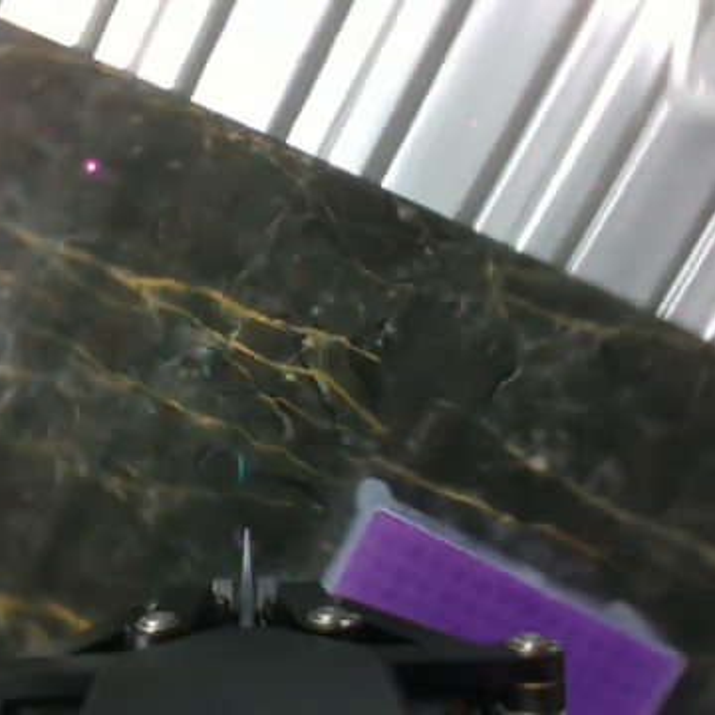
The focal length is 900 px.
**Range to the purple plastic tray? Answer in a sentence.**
The depth at the purple plastic tray is 31.0 cm.

